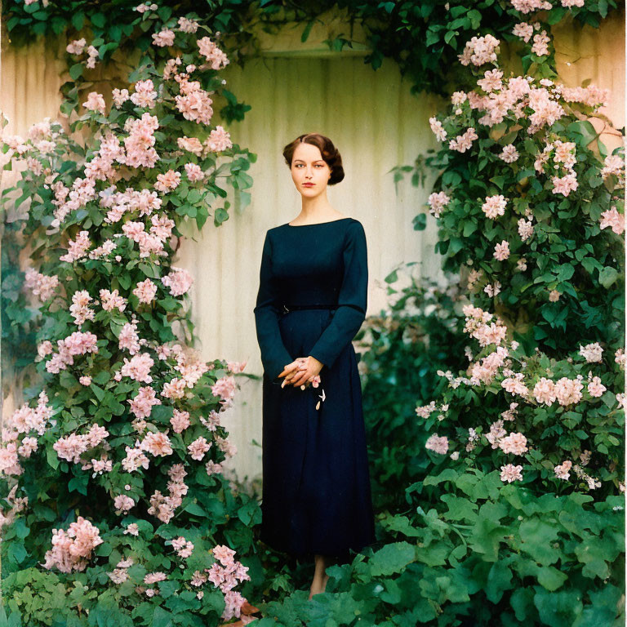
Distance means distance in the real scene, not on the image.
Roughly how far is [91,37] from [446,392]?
2.56 m

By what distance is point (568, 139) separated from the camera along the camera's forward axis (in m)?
3.13

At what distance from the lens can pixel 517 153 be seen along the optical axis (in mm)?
3152

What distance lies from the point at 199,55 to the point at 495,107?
1.47 metres

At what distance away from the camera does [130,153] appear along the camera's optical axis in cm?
321

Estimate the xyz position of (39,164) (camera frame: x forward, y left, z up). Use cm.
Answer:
(328, 135, 73)

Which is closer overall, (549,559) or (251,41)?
(549,559)

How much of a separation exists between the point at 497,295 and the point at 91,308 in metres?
1.97

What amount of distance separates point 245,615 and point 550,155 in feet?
8.16

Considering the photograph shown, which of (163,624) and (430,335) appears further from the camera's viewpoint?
(430,335)

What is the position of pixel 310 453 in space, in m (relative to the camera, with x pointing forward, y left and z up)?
(2.83, 0.01, -0.60)

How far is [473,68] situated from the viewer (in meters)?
3.22

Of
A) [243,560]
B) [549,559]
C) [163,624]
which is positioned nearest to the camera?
[549,559]

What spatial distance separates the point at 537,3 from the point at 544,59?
0.81 ft

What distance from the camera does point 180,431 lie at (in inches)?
124

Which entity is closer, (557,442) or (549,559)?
(549,559)

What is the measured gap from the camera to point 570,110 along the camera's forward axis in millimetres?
3184

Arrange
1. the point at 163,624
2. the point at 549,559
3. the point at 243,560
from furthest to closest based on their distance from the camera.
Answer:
the point at 243,560 → the point at 163,624 → the point at 549,559

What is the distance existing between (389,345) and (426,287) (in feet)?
1.16

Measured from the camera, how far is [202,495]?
3.21m

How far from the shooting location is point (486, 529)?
2207 millimetres

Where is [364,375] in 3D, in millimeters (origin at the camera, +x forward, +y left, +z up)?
(3432, -263, -318)

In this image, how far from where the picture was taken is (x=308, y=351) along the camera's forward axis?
2.88 metres
